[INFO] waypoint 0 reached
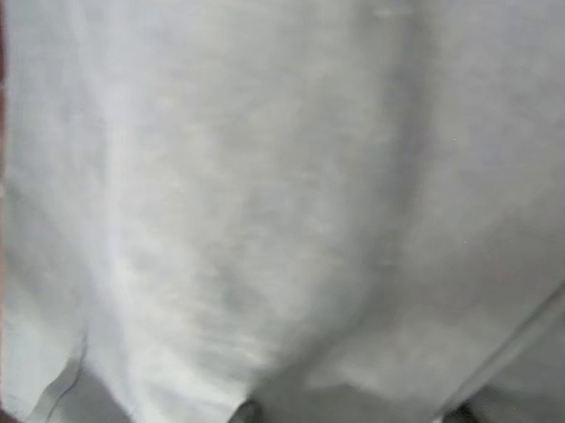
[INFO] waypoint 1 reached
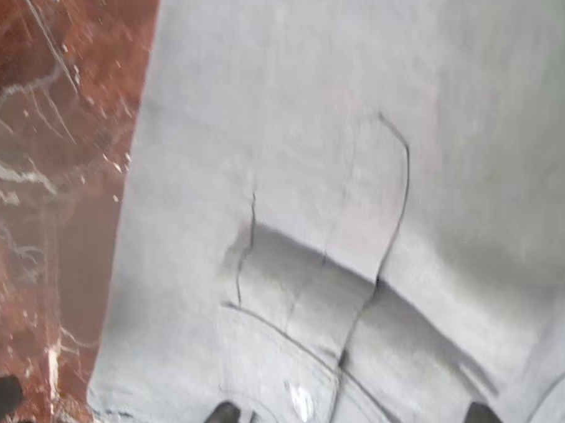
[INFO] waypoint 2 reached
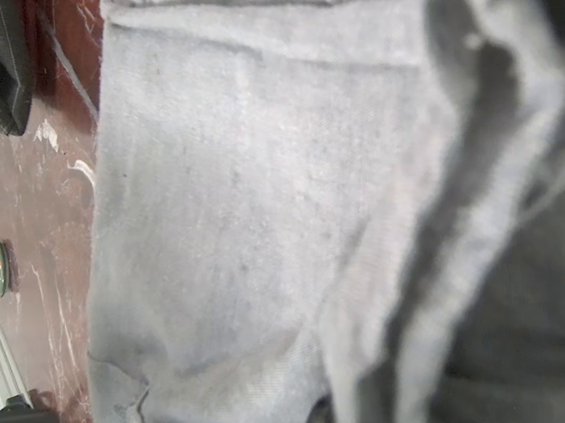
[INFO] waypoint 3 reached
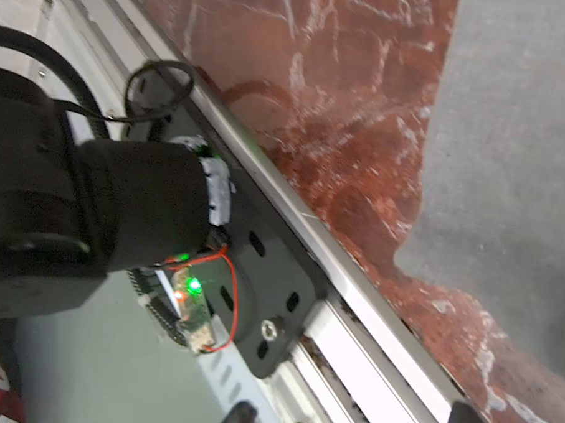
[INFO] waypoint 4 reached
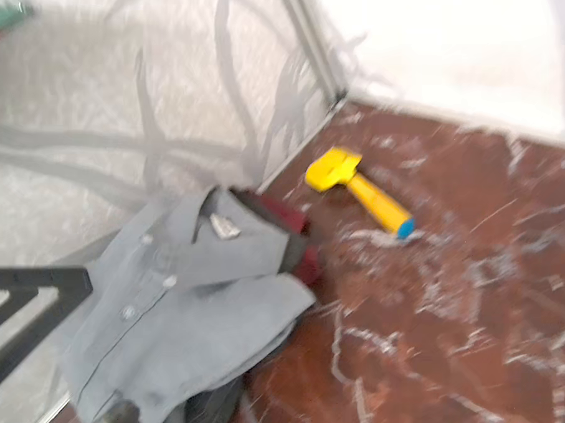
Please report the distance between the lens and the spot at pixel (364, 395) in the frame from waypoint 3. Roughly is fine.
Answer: 19 centimetres
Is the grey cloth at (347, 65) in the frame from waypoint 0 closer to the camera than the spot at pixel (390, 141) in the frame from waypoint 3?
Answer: yep
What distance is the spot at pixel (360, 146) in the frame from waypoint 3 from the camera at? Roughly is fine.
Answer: 19 centimetres
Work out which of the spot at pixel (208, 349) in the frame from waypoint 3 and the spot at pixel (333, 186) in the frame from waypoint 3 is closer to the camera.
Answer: the spot at pixel (333, 186) in the frame from waypoint 3
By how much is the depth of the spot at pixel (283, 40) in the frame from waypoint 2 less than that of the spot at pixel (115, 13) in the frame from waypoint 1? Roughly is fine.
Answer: 14 centimetres
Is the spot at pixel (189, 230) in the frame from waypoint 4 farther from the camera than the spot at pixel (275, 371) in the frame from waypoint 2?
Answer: yep
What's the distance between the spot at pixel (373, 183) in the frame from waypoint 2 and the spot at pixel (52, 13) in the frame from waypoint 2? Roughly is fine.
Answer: 25 centimetres
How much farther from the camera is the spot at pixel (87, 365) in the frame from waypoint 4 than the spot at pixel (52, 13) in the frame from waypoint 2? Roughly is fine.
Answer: 19 centimetres
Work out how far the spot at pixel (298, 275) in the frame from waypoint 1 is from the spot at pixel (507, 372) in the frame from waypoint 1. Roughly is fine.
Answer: 8 centimetres
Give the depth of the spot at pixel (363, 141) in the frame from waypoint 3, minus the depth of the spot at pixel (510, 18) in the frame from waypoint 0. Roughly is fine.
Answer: 13 centimetres
